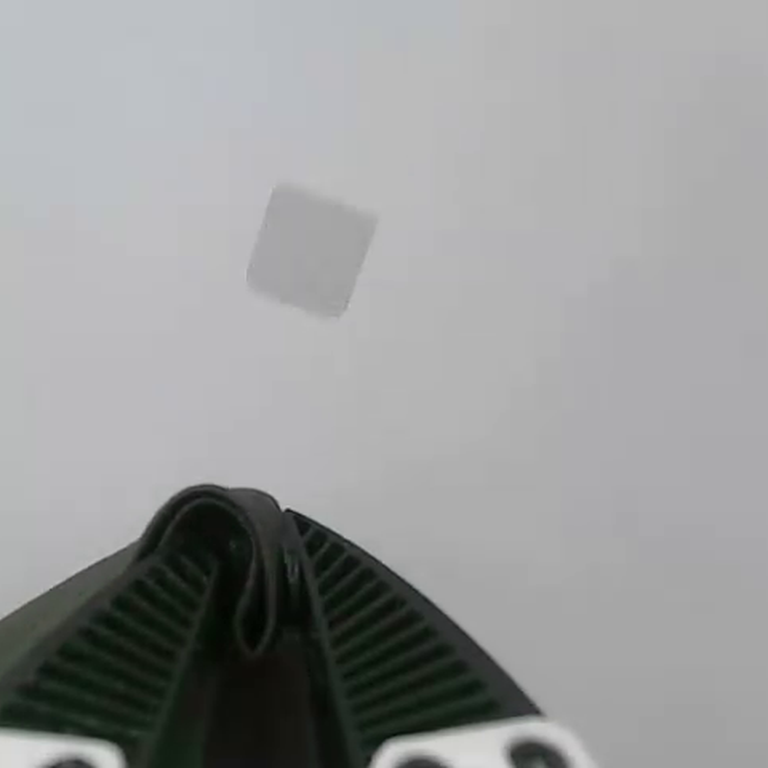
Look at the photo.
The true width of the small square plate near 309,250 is 58 mm.
